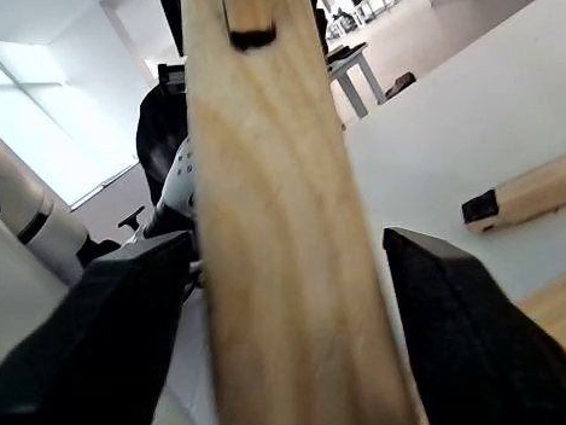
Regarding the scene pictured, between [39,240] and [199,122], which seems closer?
[199,122]

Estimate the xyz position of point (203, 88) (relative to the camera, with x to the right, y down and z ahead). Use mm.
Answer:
(-23, -35, 105)

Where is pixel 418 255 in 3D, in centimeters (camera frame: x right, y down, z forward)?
(2.9, 0.9, 8.0)

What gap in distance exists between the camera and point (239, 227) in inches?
3.64

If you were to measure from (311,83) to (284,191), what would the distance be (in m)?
0.032

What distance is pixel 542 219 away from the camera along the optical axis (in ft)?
0.886

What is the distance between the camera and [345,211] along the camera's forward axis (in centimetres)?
9.2

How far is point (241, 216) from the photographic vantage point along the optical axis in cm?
9.3

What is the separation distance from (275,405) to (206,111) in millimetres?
77

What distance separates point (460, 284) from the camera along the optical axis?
0.068m

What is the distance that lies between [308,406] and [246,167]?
59 mm

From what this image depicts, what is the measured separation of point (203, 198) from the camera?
0.316 ft

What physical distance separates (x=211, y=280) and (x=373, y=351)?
41 millimetres

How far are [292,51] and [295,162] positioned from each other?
0.034 metres

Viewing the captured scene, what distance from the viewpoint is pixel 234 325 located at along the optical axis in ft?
0.280

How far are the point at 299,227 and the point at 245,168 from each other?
0.022 m

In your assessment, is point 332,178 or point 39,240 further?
point 39,240

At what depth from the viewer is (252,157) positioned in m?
0.098

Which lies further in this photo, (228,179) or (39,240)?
(39,240)

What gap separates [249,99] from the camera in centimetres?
10.2

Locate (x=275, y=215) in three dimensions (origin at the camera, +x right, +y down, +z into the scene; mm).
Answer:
(-2, 1, 93)
